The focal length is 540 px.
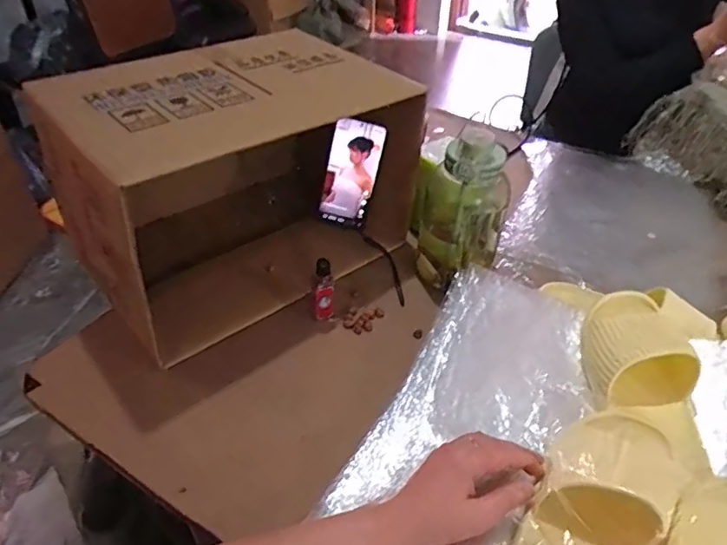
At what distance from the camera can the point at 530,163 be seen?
1.028m

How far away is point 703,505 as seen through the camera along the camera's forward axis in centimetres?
43.2

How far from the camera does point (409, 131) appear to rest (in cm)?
70.1

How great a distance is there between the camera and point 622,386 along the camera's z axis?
21.82 inches

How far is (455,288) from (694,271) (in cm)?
38.8

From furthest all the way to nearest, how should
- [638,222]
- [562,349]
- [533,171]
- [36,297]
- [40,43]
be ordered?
[40,43]
[36,297]
[533,171]
[638,222]
[562,349]

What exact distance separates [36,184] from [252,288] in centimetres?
168.1

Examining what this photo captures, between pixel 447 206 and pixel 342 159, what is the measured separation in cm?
16.3

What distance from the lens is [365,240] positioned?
31.53 inches

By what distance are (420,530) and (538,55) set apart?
141.8 centimetres

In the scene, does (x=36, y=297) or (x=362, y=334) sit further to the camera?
(x=36, y=297)

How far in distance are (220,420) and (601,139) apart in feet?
3.572

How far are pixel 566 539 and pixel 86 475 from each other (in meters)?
0.848

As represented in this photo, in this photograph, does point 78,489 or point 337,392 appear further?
point 78,489

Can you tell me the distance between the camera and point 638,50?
1158mm

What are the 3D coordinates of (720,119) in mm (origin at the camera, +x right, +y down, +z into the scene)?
(624, -268, 944)

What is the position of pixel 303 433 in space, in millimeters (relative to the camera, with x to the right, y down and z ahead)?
(-65, 174, 583)

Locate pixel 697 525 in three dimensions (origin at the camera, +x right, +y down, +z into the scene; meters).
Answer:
(0.260, 0.197, 0.419)

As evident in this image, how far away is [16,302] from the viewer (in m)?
1.779

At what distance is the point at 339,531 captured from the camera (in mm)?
448

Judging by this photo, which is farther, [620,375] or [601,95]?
[601,95]

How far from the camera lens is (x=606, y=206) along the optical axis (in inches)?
36.27

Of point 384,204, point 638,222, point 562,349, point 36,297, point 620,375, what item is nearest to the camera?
point 620,375
